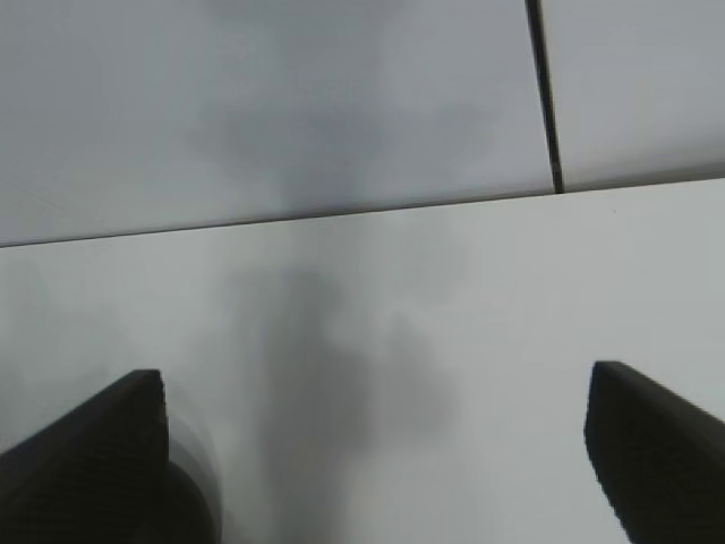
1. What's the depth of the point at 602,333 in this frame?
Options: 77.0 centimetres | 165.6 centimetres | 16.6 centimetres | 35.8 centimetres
35.8 centimetres
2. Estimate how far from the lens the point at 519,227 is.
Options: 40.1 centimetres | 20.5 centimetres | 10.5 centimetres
40.1 centimetres
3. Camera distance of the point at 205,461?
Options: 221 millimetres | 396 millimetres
396 millimetres
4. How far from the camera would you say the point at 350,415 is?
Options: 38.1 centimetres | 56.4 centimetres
38.1 centimetres
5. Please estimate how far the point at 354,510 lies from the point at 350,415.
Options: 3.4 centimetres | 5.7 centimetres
5.7 centimetres
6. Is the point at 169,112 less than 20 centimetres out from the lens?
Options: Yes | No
No
